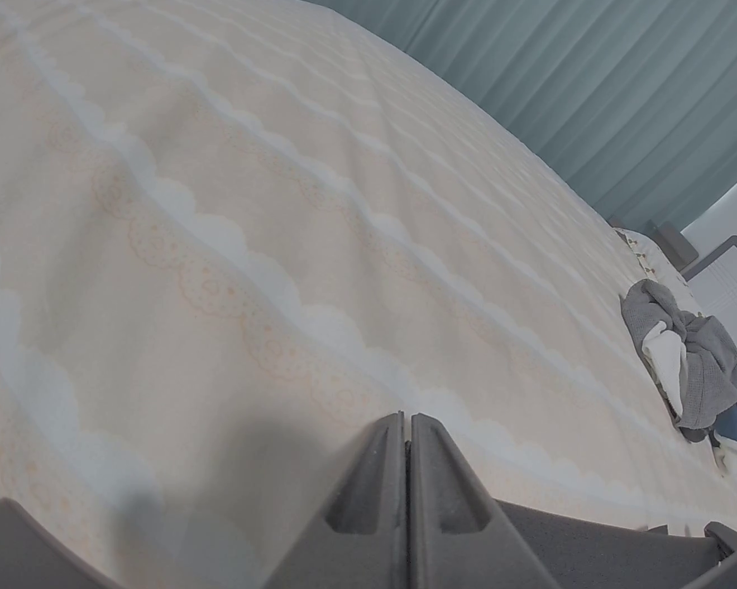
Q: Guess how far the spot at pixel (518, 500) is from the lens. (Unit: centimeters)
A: Roughly 9.7cm
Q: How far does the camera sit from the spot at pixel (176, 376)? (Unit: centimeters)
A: Roughly 7.5cm
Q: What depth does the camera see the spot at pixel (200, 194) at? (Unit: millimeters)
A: Roughly 111mm
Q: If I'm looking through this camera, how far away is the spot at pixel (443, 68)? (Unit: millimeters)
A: Roughly 1059mm
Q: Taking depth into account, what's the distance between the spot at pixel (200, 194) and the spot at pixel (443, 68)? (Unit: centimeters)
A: Roughly 141.8cm
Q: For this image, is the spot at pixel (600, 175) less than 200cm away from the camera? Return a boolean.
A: True
